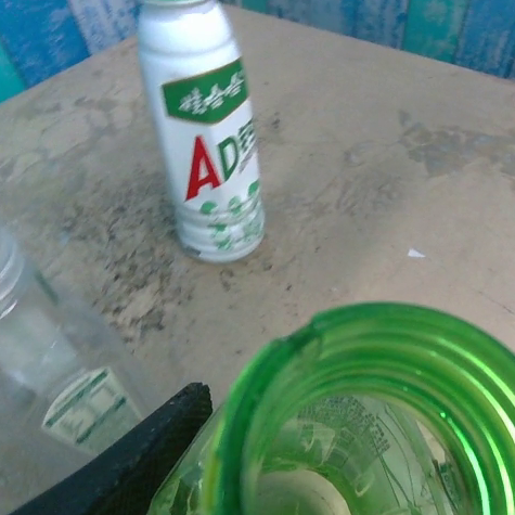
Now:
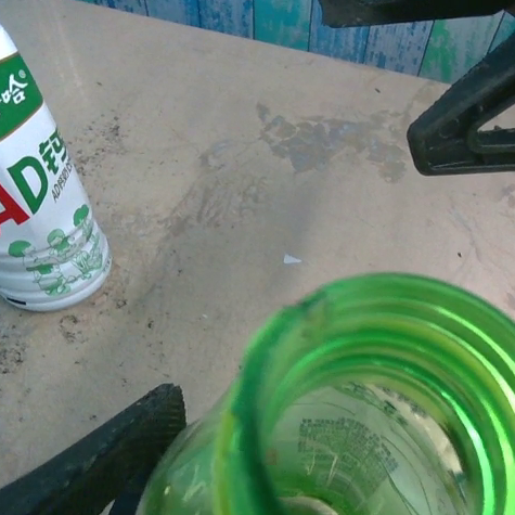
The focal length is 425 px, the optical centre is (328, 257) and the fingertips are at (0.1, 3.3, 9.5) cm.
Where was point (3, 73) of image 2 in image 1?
[231, 72]
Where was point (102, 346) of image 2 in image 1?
[250, 298]
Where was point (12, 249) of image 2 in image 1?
[203, 208]
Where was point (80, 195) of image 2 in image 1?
[256, 172]
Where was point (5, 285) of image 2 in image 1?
[190, 236]
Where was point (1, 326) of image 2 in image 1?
[179, 269]
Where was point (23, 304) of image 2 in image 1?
[197, 253]
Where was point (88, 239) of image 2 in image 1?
[253, 209]
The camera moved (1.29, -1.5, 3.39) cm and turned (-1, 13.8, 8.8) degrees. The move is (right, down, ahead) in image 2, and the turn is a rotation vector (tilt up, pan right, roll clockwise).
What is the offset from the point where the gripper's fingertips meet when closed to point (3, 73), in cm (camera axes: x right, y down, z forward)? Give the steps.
Same point in image 1: (231, 72)
Lens distortion: small
With the camera's turn undone = (231, 72) rotated by (1, -13.8, -8.8) degrees = (82, 71)
Disparity in x = 82 - 3 = 79 px
Pixels from centre = 82 - 328 = -246 px
Depth = (focal length * move right - pixels from centre * move ahead) / disparity = (425 * 1.29 - (-246) * 3.39) / 79 = (548.25 - (-833.94)) / 79 = 1382.19 / 79 = 17.5 cm
Right of the camera: about -13.6 cm
Down from the camera: about -7.7 cm
Offset = (right, down, depth) - fingertips = (-13.6, -7.7, 17.5) - (0.1, 3.3, 9.5) = (-13.7, -11.0, 8.0) cm
Between the fingers? no
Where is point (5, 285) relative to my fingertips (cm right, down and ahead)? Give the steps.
Same point in image 1: (190, 236)
Lens distortion: too large to triangulate
Depth by eye: about 24.0 cm
Right of the camera: about -18.5 cm
Down from the camera: about 1.6 cm
Offset = (right, down, depth) - fingertips = (-18.5, 1.6, 24.0) - (0.1, 3.3, 9.5) = (-18.6, -1.7, 14.5) cm
Between the fingers? no
